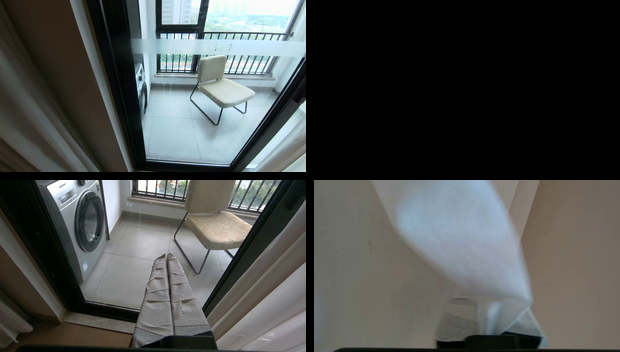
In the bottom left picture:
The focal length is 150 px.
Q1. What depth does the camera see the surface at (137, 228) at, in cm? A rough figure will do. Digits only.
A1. 169

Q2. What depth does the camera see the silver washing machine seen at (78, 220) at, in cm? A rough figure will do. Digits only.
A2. 93

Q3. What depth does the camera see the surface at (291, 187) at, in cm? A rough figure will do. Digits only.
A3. 36

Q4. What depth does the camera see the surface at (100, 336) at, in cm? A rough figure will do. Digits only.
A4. 96

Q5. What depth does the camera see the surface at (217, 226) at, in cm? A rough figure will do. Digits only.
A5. 127

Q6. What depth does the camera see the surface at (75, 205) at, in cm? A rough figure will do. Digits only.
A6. 87

